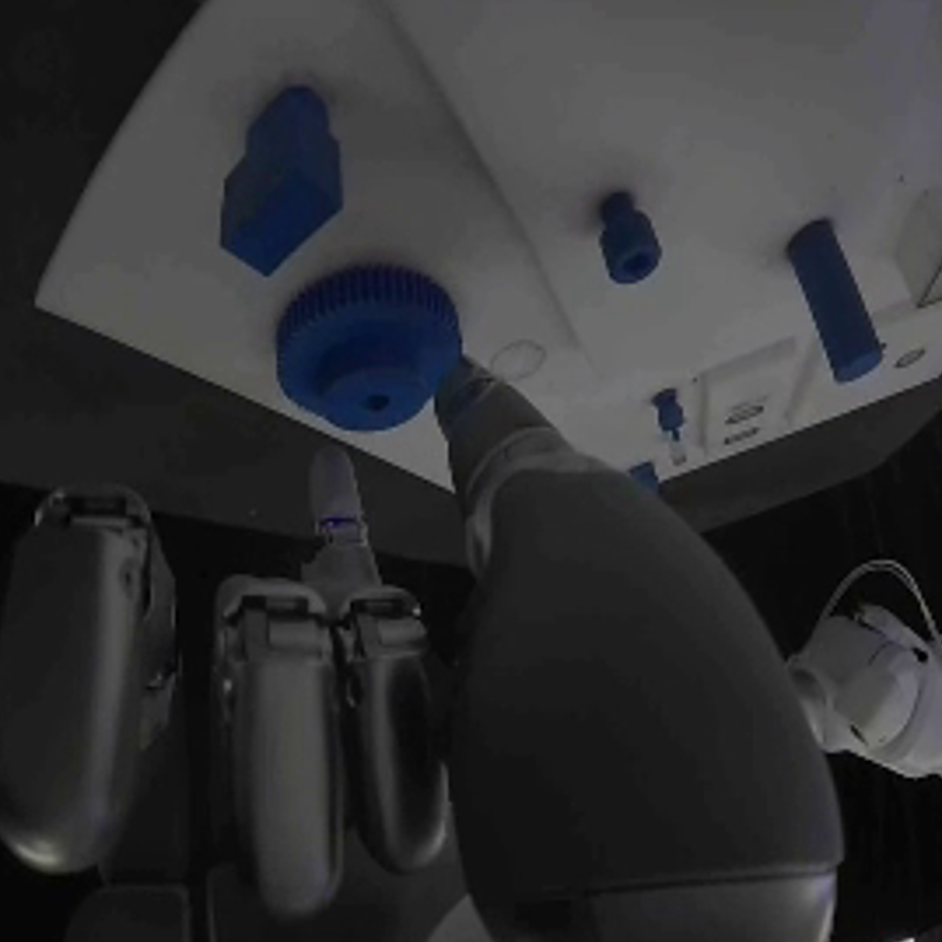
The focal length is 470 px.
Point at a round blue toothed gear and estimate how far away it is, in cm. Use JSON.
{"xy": [362, 344], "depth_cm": 12.9}
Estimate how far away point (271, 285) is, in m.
0.120
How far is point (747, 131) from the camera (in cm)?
7.8
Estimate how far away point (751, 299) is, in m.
0.136
